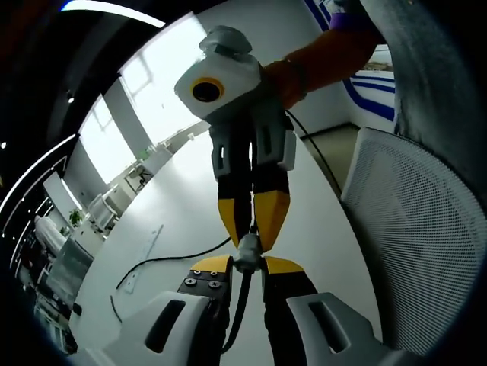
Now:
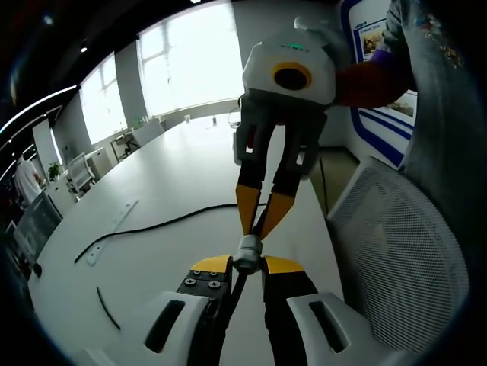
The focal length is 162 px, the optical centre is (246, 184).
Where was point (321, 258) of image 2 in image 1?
[341, 240]
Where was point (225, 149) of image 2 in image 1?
hidden
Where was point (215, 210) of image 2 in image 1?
hidden
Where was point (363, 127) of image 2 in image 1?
[361, 97]
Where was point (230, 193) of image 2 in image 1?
hidden
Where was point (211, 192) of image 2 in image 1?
hidden
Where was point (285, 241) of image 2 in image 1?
[304, 231]
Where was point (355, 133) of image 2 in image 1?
[355, 105]
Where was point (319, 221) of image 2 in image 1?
[333, 204]
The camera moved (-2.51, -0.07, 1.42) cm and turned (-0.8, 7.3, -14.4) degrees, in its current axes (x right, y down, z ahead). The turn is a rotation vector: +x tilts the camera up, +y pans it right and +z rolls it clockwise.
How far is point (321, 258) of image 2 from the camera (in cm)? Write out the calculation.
In image 1: (341, 240)
Lens distortion: too large to triangulate
Estimated depth: about 24.7 cm
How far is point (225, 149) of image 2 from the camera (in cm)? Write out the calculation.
In image 1: hidden, so can't triangulate
Estimated depth: about 75.5 cm
